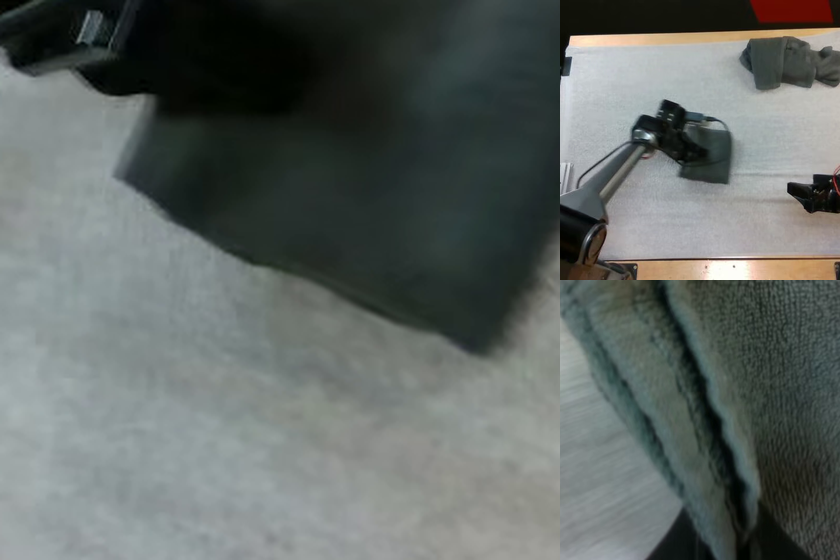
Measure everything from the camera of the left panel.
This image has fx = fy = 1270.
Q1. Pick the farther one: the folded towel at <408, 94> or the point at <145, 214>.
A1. The point at <145, 214>

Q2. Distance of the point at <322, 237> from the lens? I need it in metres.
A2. 0.434 metres

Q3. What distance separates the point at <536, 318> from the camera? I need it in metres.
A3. 0.392 metres

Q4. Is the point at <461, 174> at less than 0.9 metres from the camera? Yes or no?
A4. Yes

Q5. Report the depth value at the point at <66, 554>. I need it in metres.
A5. 0.473 metres

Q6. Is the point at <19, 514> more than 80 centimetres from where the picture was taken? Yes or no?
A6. No

